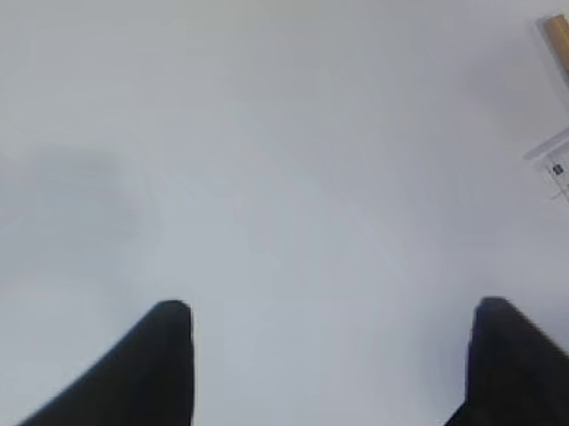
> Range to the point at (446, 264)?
399mm
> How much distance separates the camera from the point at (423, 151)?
406mm
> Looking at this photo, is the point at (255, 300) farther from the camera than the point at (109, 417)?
yep
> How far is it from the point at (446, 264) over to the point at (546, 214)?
65mm
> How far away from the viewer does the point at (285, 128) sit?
403mm
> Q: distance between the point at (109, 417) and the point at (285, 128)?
327mm
